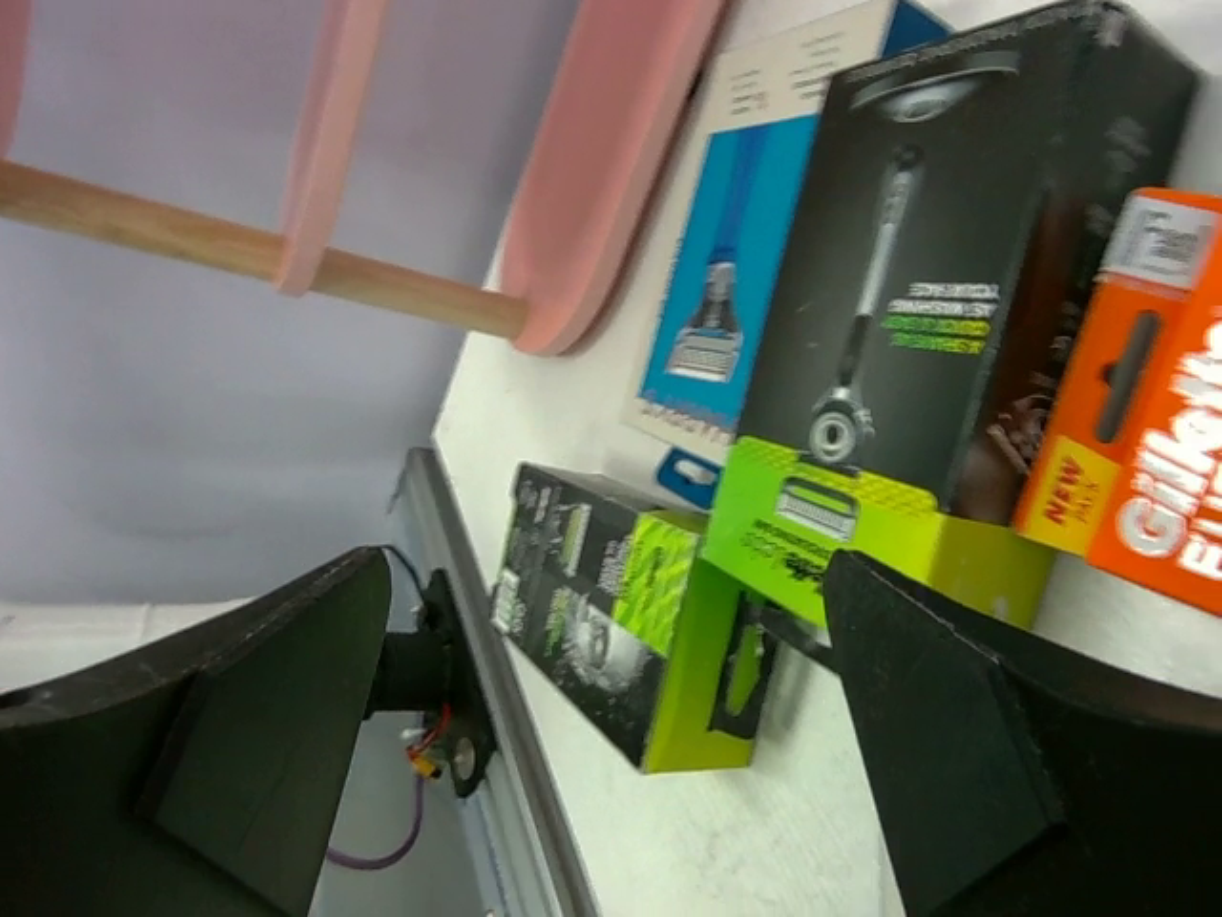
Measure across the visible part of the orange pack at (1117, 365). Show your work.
Real size ~ 9.2 cm
Edge pixels: (1117, 222), (1117, 574)
Size in the image = 574 - 222 = 352 px
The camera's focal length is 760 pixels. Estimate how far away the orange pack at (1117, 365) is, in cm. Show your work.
Depth = focal length * real size / size in the image = 760 * 9.2 / 352 = 19.9 cm
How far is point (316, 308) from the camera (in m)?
0.711
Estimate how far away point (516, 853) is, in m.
0.484
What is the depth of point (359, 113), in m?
0.371
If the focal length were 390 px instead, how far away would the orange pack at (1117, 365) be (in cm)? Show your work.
Depth = focal length * real size / size in the image = 390 * 9.2 / 352 = 10.2 cm
